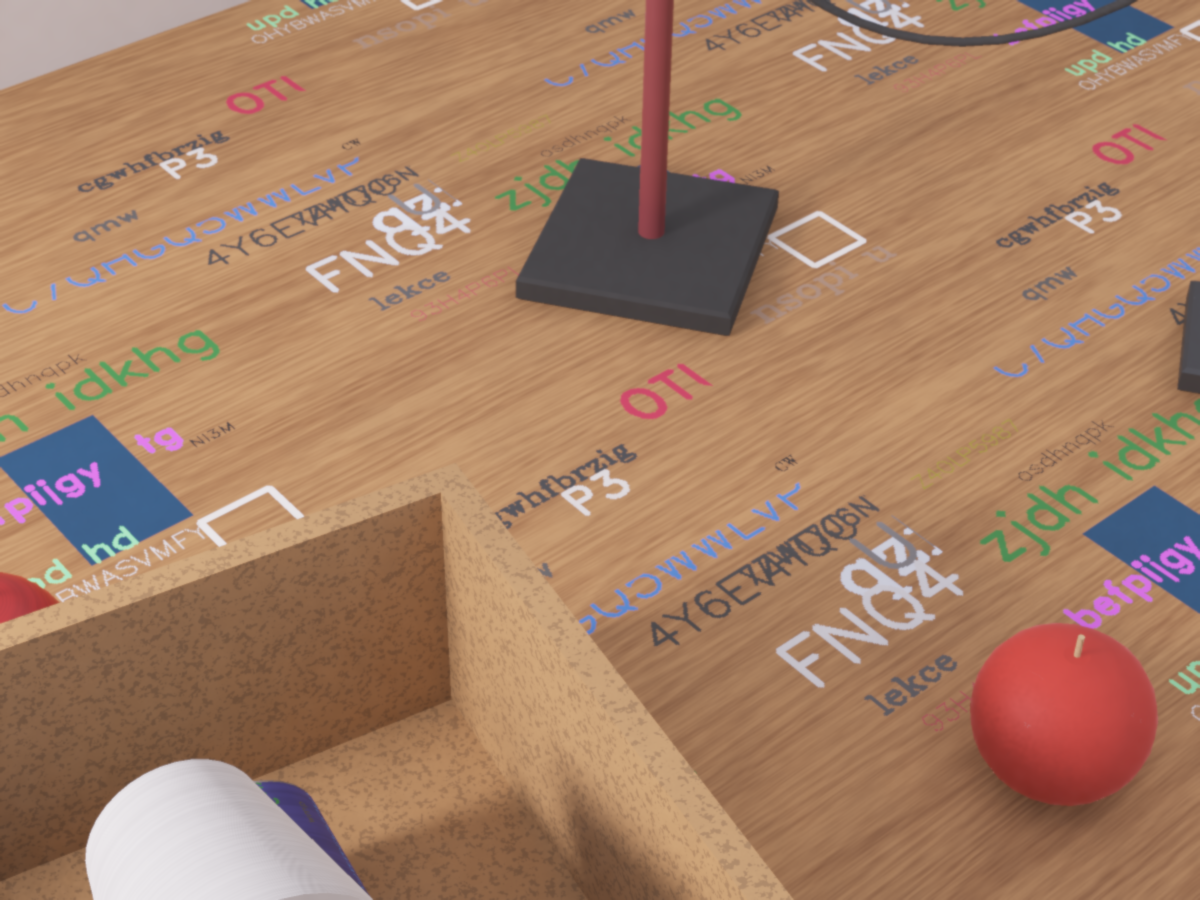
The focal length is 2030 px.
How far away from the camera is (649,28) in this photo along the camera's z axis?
1.004 meters

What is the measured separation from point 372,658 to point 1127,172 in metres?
0.585

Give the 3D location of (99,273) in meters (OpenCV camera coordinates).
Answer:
(-0.266, -0.094, 1.079)

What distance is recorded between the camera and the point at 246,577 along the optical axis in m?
0.747

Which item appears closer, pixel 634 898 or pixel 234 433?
pixel 634 898

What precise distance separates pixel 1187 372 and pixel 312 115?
20.72 inches

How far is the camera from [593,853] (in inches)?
29.51

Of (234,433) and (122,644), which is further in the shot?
(234,433)

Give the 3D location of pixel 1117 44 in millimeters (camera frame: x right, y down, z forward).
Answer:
(326, -255, 1278)

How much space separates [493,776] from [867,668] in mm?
171

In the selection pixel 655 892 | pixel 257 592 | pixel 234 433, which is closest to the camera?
pixel 655 892

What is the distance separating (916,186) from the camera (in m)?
1.153

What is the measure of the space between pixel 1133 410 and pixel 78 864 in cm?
54.6

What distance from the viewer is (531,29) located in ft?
4.207

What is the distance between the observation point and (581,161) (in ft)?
3.742

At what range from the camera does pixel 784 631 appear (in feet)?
2.908

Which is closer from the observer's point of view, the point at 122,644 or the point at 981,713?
the point at 122,644

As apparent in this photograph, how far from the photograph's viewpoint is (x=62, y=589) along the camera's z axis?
2.953ft

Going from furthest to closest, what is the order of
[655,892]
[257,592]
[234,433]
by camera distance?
[234,433] → [257,592] → [655,892]

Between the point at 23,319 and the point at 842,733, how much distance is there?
48.5cm

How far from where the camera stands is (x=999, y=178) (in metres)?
1.160

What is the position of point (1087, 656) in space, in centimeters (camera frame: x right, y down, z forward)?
(18.9, 8.0, 78.5)

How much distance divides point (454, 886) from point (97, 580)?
0.238 metres
